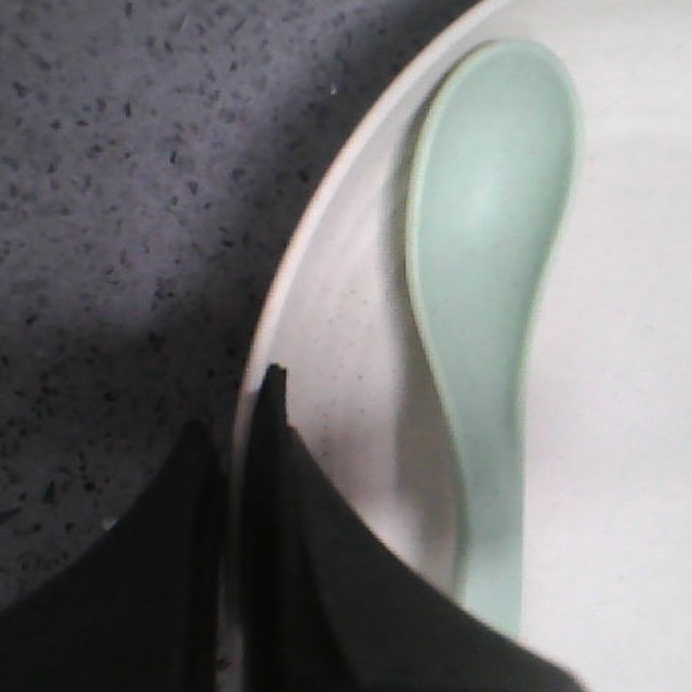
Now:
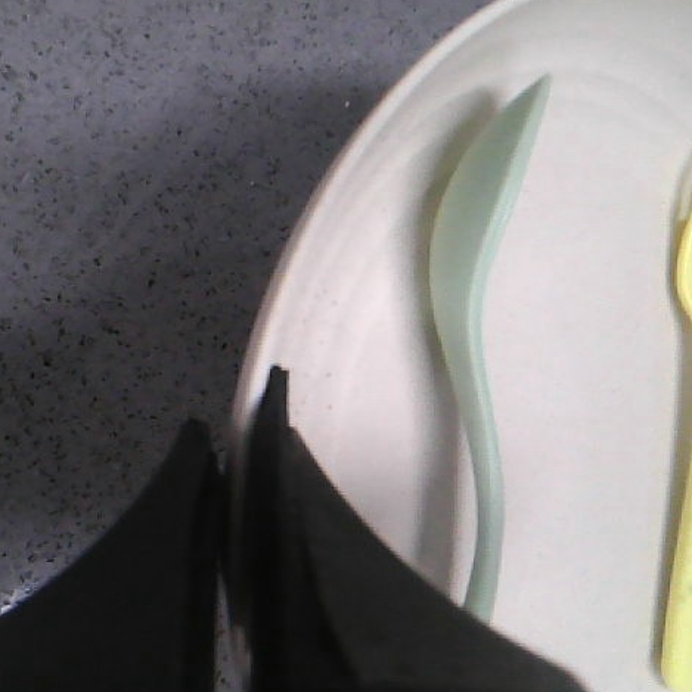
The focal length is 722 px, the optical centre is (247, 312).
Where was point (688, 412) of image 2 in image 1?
out of view
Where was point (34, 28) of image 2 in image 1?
out of view
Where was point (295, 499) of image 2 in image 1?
on the gripper
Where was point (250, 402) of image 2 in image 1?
moved
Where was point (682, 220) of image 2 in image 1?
out of view
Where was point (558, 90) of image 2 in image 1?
out of view
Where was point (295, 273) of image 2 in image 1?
moved
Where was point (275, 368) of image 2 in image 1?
moved
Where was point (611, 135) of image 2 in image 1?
out of view
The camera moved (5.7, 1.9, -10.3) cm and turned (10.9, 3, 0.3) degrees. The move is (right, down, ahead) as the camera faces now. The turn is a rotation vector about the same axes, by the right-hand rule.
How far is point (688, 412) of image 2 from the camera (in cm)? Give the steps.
Same point in image 1: out of view, so can't triangulate
Depth ≈ 21.3 cm
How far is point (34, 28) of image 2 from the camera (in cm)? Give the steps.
Same point in image 1: out of view, so can't triangulate
Depth ≈ 26.5 cm
